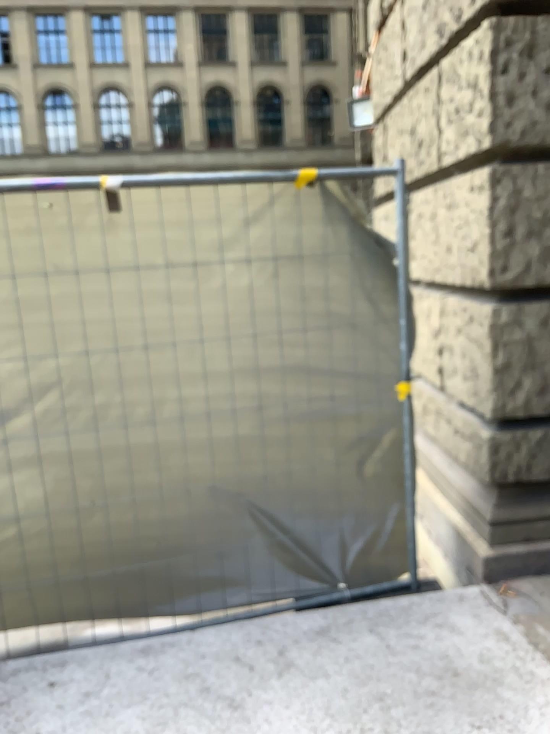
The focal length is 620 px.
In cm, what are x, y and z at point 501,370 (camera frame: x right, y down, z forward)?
(87, 2, 240)

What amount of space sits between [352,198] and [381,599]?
5.30 feet

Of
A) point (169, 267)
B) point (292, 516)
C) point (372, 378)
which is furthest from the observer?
point (292, 516)

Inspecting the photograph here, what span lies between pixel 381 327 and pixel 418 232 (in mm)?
720

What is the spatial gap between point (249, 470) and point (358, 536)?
58 centimetres

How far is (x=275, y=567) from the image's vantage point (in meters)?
2.81

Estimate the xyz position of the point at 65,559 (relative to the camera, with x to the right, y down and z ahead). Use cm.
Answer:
(-96, 88, 284)

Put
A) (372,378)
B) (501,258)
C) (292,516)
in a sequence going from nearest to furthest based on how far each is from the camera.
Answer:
(501,258)
(372,378)
(292,516)

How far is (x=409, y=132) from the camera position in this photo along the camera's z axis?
3176 millimetres

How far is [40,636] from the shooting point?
2.42 metres

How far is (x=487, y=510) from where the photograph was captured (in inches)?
99.9

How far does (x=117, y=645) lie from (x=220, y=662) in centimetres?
43

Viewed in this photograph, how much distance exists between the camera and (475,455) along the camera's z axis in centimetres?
260

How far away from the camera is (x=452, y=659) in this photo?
207 centimetres

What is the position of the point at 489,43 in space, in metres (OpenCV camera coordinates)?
(0.78, -1.17, 2.26)

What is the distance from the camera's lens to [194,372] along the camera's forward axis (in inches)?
108

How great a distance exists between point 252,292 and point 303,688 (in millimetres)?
1494

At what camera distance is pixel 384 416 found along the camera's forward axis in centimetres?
275

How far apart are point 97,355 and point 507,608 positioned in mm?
1905

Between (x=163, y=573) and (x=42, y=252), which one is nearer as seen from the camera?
(x=42, y=252)

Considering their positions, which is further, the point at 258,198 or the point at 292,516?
the point at 292,516

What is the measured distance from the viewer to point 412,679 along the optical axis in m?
1.99

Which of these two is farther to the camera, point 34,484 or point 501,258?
point 34,484
